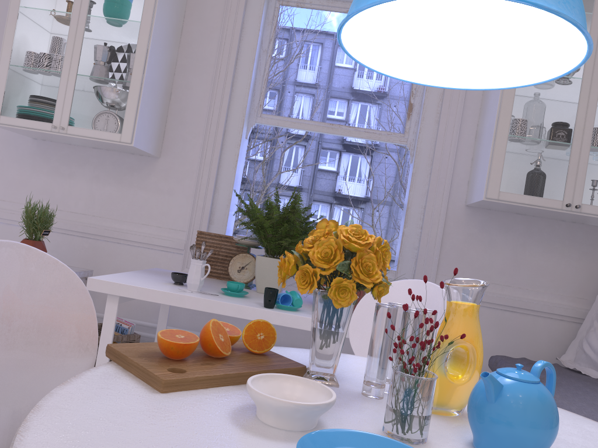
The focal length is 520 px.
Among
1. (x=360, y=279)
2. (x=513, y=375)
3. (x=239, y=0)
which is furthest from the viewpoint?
(x=239, y=0)

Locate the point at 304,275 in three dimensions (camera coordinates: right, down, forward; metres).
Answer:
(0.01, 0.10, 1.03)

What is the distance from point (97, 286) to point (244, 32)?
181 cm

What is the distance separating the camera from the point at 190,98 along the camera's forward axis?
3084 mm

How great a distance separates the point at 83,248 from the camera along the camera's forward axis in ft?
10.2

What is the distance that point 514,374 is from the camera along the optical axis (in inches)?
32.8

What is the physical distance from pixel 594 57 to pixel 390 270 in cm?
148

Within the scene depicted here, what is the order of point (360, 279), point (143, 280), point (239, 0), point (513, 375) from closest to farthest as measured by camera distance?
1. point (513, 375)
2. point (360, 279)
3. point (143, 280)
4. point (239, 0)

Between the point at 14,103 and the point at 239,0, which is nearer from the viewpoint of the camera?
the point at 14,103

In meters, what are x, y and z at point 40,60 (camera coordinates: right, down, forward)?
(-1.38, -0.87, 2.76)

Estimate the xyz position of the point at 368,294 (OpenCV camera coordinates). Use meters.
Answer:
(0.24, 0.24, 1.78)

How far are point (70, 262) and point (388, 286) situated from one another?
8.46ft

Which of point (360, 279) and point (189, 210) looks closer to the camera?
point (360, 279)

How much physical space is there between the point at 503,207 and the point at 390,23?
1.59 m

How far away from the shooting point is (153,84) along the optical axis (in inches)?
112

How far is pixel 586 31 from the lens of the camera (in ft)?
3.34

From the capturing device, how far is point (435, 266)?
290 centimetres

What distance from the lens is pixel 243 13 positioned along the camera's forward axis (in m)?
3.08

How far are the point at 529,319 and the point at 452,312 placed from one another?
212cm

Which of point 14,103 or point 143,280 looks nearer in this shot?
point 143,280

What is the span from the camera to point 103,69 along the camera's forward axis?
8.94 feet

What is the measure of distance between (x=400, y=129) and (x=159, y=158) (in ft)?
4.77

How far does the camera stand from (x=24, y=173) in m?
3.17
